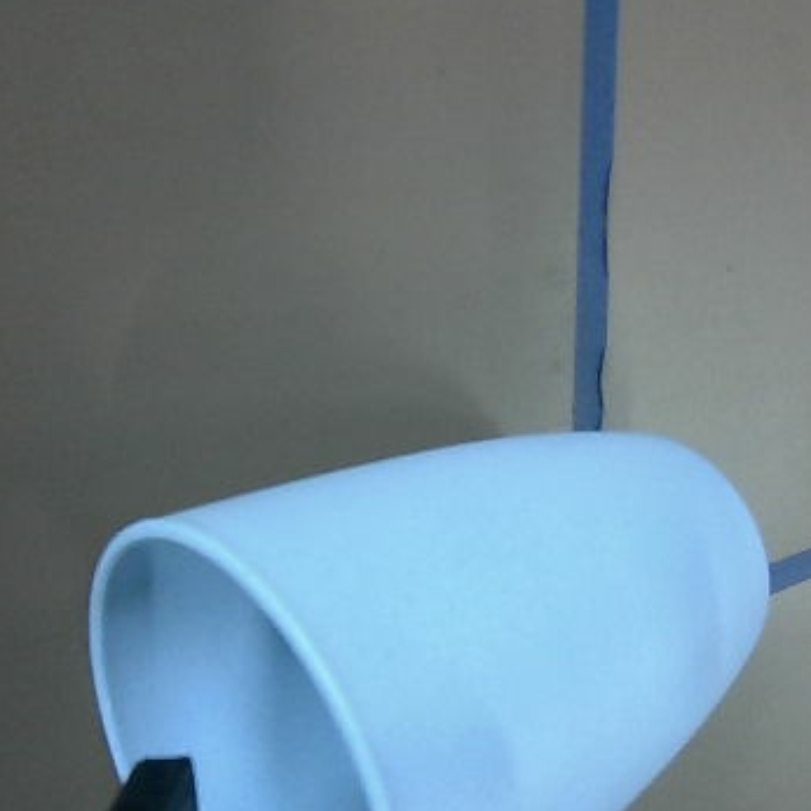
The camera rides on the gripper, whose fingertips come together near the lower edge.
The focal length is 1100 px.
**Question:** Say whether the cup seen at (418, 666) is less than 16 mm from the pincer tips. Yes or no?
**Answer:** no

